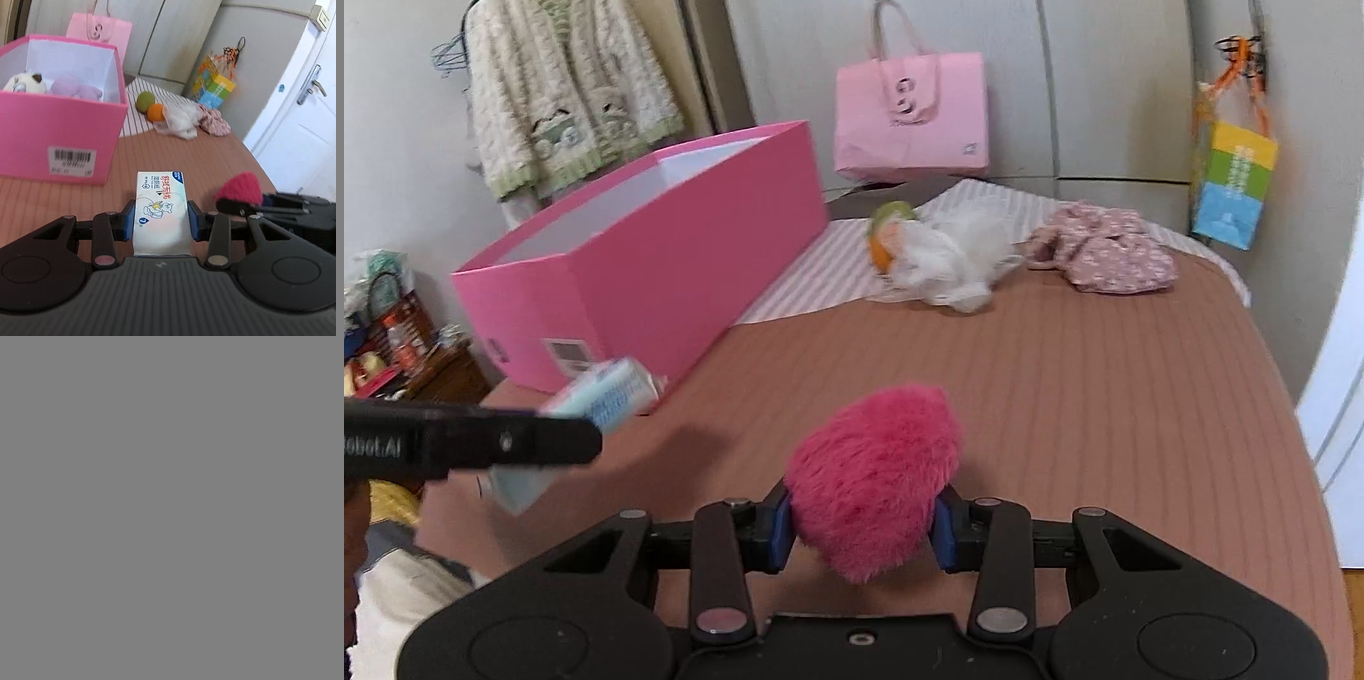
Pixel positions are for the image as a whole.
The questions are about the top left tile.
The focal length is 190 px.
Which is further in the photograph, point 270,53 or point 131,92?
point 270,53

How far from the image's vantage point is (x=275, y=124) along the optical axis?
2.494 feet

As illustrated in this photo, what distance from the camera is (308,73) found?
588 millimetres

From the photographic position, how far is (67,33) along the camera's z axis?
2.087 ft

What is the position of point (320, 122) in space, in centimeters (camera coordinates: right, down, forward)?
(87.4, -24.4, 81.8)

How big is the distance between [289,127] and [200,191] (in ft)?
2.57

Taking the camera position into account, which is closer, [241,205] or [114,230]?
[114,230]

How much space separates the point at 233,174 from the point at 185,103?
6.47 inches

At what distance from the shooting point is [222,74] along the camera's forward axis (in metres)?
0.80

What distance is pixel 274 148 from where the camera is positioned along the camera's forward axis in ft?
2.88

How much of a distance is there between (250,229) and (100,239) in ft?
0.23

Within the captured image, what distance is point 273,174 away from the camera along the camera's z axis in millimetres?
1043

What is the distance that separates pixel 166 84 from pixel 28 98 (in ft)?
3.85

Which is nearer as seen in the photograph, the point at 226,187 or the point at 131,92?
the point at 226,187

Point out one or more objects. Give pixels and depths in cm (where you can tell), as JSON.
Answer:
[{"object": "orange ball", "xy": [156, 113], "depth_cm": 34.8}, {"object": "flowery pink cloth", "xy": [215, 121], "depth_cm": 43.3}, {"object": "pale purple plush toy", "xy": [75, 88], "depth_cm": 29.6}, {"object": "white mesh bath pouf", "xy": [181, 121]}, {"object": "green ball", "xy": [146, 102], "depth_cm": 37.2}, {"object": "pink box", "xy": [36, 135], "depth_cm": 14.1}]

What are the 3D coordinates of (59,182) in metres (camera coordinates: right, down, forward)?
(-0.123, 0.017, 0.194)

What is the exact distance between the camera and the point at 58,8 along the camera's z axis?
57.5 cm

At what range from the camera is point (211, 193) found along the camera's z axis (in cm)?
28.4
